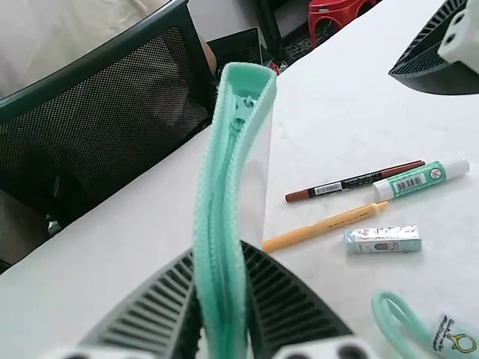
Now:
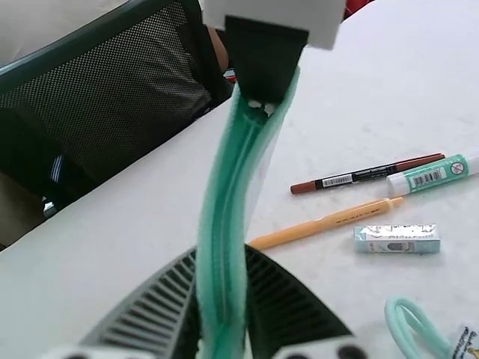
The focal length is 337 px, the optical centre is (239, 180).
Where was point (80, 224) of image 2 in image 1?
[86, 241]
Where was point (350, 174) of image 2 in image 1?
[340, 182]
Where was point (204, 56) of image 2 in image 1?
[199, 77]
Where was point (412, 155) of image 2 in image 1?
[396, 163]
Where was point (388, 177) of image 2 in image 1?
[374, 184]
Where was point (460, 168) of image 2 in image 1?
[438, 173]
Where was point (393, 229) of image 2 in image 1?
[379, 231]
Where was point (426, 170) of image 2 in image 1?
[408, 176]
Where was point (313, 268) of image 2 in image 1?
[308, 270]
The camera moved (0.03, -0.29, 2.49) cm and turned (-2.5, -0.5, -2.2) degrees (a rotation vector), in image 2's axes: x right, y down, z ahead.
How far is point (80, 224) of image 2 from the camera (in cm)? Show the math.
Match in image 1: (86, 241)
Lens distortion: small
With the camera's turn undone = (86, 241) rotated by (2.5, 0.5, 2.2) degrees = (89, 220)
Shift in x = 89 - 80 = 9 px, too small to triangulate
Estimated depth ≈ 44.8 cm
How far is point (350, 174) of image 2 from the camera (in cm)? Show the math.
Match in image 1: (340, 182)
Lens distortion: small
With the camera's turn undone = (340, 182) rotated by (2.5, 0.5, 2.2) degrees = (343, 171)
Shift in x = 343 - 350 = -7 px, too small to triangulate
Estimated depth ≈ 31.9 cm
